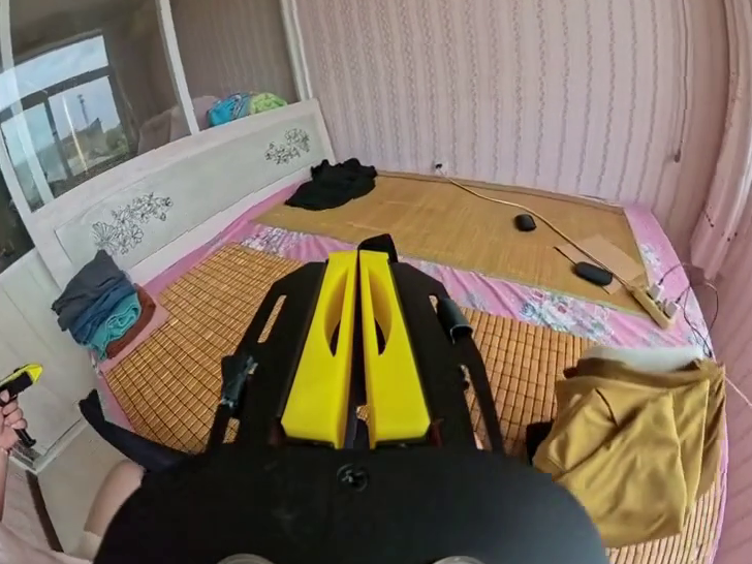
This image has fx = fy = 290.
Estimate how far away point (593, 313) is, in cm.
72.2
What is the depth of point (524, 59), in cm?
117.4
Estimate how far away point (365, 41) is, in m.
1.57
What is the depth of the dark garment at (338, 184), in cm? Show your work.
True size: about 45.1 cm
Endpoints: (299, 186), (374, 183)
Size in the image = sqrt((374 - 299)^2 + (186 - 183)^2) = 75 px
Distance = focal length * true size / size in the image = 290 * 45.1 / 75 = 174.4 cm
